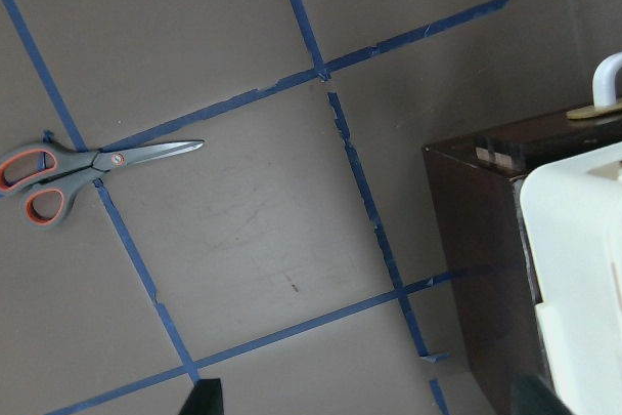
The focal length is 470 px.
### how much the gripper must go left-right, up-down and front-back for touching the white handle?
Right by 16.1 cm, up by 11.8 cm, forward by 15.2 cm

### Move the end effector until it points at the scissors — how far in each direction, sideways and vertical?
Left by 26.4 cm, up by 7.0 cm

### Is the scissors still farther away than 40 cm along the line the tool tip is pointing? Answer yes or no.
No

